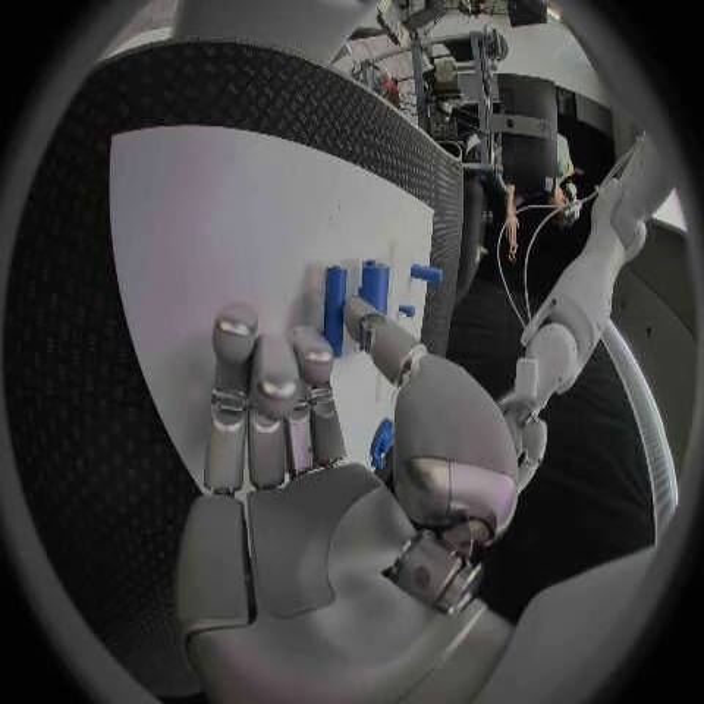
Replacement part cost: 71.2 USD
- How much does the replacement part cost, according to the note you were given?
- 71.2 USD
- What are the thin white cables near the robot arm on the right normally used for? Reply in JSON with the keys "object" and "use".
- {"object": "cables", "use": "carrying power or signals between devices"}
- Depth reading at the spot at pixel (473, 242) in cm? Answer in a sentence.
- Relative to the camera, the spot at pixel (473, 242) sits at a depth of 113.8 centimetres.
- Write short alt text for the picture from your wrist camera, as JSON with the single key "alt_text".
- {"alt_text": "Fisheye view of a grey robotic hand above a pale board with blue pieces"}
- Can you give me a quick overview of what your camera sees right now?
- A grey robotic hand is held over a pale board that has several blue pieces on it, and the board rests on a dark textured surface. To the right is a pale robotic arm with thin cables near it. The background is cluttered with frames and equipment.
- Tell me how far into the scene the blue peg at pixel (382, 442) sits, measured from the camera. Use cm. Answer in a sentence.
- Measured from the camera, the blue peg at pixel (382, 442) is 32.1 centimetres away.
